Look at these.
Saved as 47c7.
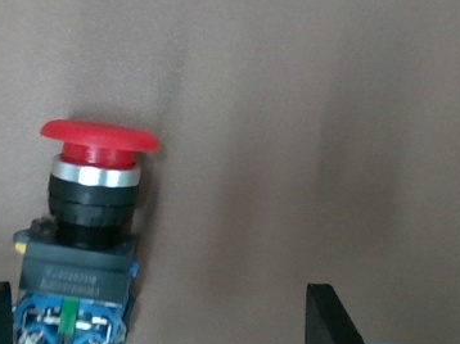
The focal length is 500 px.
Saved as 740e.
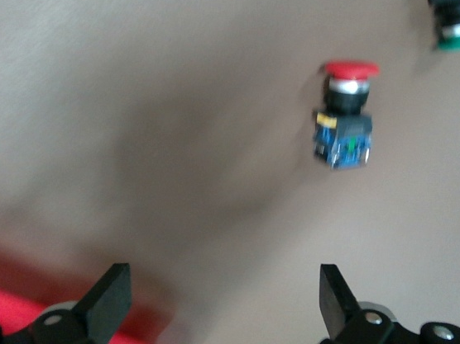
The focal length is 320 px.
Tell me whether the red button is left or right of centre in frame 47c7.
left
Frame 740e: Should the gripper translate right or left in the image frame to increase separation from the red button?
left
